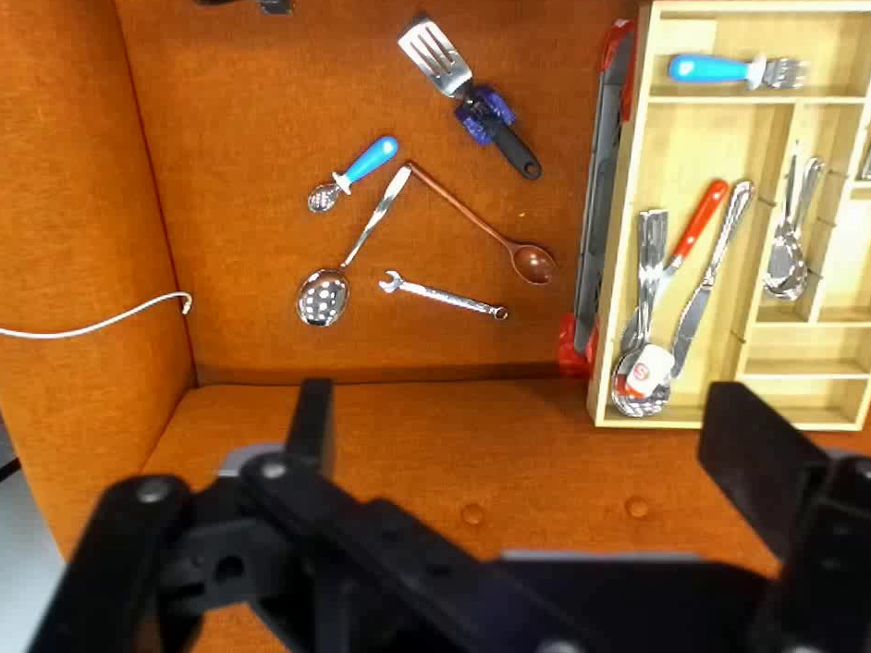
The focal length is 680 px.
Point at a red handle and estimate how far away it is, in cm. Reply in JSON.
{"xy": [715, 193], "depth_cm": 62.8}
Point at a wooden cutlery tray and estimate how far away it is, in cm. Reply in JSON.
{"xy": [801, 349], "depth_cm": 67.2}
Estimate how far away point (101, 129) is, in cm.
72.6
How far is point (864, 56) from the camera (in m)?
0.571
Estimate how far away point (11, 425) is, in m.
0.818
